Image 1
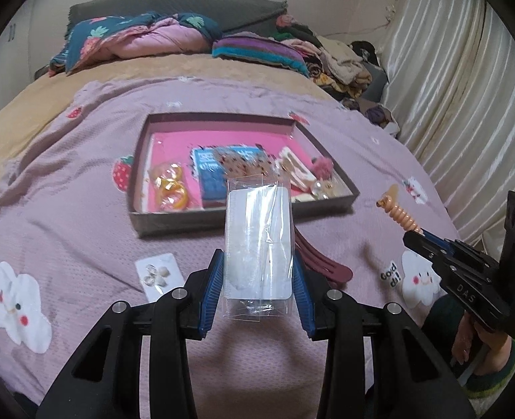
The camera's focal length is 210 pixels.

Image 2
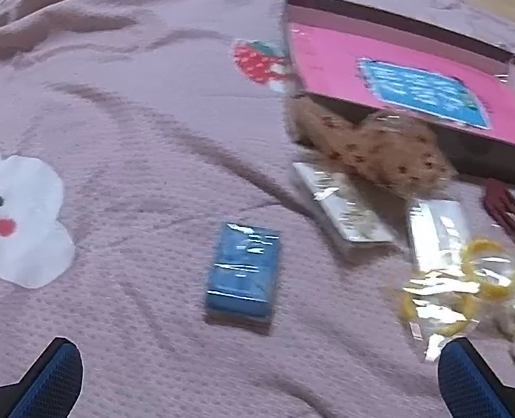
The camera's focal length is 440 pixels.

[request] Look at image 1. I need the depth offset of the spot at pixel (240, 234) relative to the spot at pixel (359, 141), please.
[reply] About -37.7 cm
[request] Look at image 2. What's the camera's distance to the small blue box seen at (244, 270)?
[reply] About 20.0 cm
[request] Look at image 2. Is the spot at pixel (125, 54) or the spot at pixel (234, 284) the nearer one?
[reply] The spot at pixel (234, 284)
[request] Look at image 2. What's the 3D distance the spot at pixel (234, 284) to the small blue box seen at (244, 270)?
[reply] About 0.9 cm
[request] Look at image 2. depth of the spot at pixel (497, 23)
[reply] About 64.9 cm
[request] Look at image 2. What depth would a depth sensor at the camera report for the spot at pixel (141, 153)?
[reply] About 26.2 cm
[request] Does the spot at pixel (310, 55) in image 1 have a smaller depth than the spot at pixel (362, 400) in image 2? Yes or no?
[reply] No
